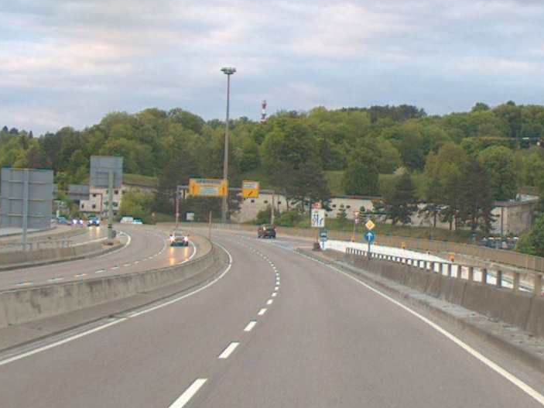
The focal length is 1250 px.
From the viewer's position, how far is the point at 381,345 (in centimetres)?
2026

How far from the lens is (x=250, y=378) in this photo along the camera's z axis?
49.5 ft

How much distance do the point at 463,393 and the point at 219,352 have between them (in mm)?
6159

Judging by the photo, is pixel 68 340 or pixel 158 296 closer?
pixel 68 340

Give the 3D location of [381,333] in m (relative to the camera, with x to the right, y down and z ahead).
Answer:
(2.04, 2.32, 23.30)

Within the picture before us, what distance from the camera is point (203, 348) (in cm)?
1984

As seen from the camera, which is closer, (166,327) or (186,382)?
(186,382)

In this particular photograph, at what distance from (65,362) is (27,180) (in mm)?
63087

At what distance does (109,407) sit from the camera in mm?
12248

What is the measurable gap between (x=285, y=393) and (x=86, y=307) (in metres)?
15.9

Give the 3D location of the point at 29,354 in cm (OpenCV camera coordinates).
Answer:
(-345, 207, 1813)

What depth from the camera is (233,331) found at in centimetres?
2352

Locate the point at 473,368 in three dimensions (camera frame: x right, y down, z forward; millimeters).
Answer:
(2665, 2072, 16373)

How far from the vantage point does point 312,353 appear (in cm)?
1884

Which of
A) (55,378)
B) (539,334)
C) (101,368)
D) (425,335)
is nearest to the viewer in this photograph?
(55,378)

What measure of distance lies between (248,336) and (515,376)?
314 inches

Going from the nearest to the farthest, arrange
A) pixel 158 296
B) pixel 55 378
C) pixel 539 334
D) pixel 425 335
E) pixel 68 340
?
pixel 55 378
pixel 539 334
pixel 68 340
pixel 425 335
pixel 158 296

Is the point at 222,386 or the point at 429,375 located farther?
the point at 429,375

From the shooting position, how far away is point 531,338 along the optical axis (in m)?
19.1

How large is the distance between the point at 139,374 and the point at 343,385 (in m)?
2.71

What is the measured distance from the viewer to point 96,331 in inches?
920

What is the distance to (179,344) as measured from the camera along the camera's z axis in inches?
805

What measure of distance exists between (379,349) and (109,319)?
30.1 feet
